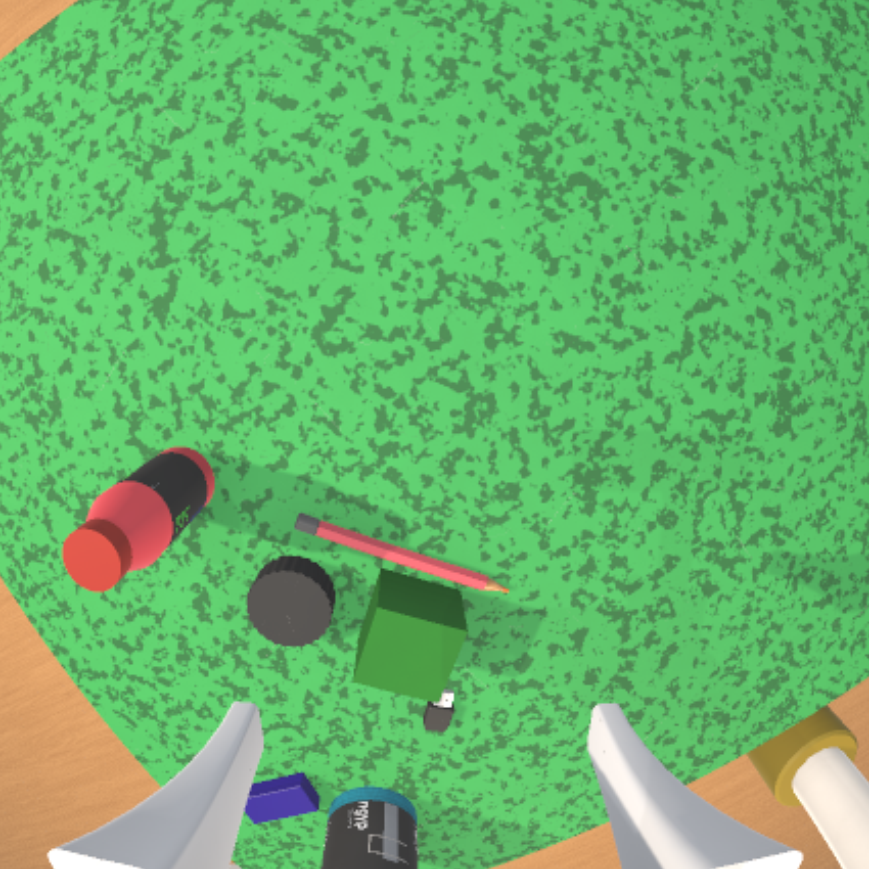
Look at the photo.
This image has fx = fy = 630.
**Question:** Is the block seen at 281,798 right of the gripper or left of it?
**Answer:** Left

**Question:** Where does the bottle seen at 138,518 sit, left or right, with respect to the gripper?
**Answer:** Left

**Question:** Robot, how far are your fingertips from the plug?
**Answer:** 287 millimetres

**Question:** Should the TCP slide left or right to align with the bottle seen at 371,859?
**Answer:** Left

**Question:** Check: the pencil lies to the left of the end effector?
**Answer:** Yes

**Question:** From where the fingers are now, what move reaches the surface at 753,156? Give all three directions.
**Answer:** Right: 203 millimetres, then up: 200 millimetres, then forward: 242 millimetres

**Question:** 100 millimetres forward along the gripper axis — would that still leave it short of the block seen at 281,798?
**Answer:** Yes

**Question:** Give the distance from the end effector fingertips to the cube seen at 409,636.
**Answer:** 205 millimetres

